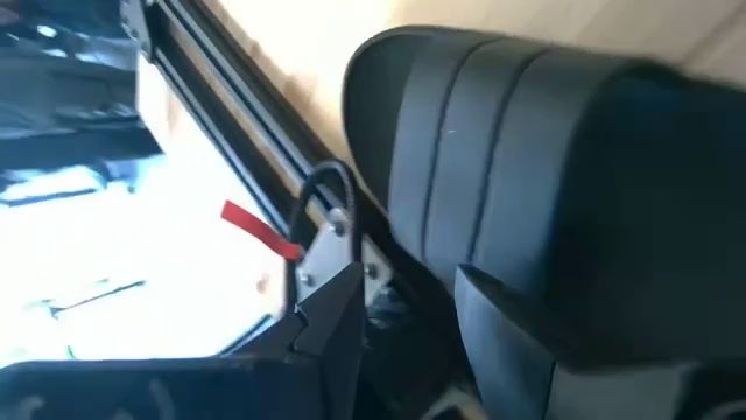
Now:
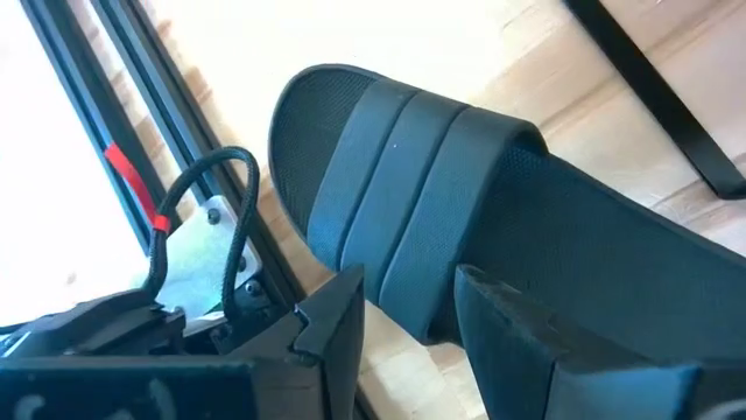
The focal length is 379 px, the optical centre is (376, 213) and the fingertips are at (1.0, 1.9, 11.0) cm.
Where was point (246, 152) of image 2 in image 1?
[341, 163]
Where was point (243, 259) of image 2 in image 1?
[371, 267]
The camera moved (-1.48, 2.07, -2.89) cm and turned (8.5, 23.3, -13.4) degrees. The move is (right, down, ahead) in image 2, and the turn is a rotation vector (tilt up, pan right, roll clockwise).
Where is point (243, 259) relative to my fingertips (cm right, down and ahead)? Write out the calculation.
Match in image 1: (371, 267)
Lens distortion: small
With the camera's turn undone = (371, 267) rotated by (-8.5, -23.3, 13.4) degrees = (183, 312)
Disparity in x = 183 − 243 = -60 px
Pixels from centre = 183 − 376 = -193 px
Depth = (focal length × move right − pixels from centre × move ahead) / disparity = (379 × (-1.48) − (-193) × (-2.89)) / (-60) = (-560.92 − 557.77) / (-60) = -1118.69 / (-60) = 18.6 cm
Right of the camera = (x − centre x) × depth / focal length = (243 − 376) × 18.6 / 379 = -6.5 cm
Down from the camera = (y − centre y) × depth / focal length = (259 − 213) × 18.6 / 379 = 2.3 cm
Offset = (right, down, depth) − fingertips = (-6.5, 2.3, 18.6) − (1.0, 1.9, 11.0) = (-7.5, 0.4, 7.6) cm
Between the fingers? no
